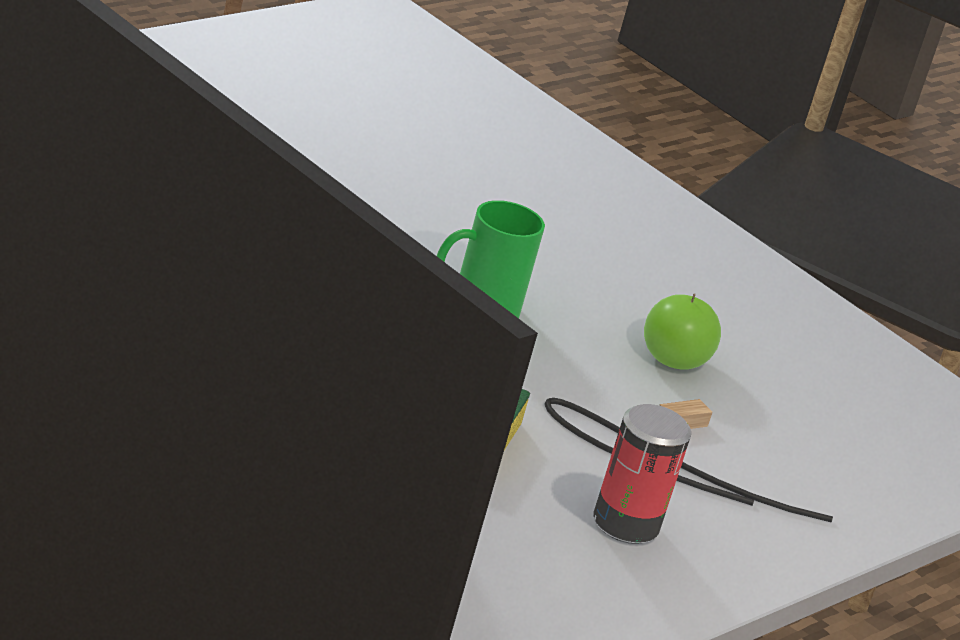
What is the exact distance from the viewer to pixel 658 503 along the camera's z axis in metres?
2.622

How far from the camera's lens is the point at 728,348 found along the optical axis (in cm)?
300.9

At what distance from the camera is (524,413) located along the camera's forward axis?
9.090 ft

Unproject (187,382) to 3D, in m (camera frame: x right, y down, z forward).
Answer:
(-0.248, 0.053, 2.357)

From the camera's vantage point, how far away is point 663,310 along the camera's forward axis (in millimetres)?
2913

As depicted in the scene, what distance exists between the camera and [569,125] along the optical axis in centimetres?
338.5

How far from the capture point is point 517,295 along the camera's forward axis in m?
2.922

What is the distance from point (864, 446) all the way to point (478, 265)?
445 millimetres

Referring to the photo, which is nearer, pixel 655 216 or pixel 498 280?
pixel 498 280

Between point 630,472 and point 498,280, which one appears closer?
point 630,472

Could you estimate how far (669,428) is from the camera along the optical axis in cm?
260.2

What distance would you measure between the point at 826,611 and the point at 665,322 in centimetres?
103.9

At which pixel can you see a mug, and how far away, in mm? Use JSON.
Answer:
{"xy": [500, 251], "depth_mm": 2885}

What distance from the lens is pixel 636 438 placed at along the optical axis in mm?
2587

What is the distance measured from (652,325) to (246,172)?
0.780 m

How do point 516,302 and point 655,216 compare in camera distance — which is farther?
point 655,216

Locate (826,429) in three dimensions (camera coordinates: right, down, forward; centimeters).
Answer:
(36.3, 11.5, 291.1)

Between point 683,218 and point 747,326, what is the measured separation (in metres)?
0.231
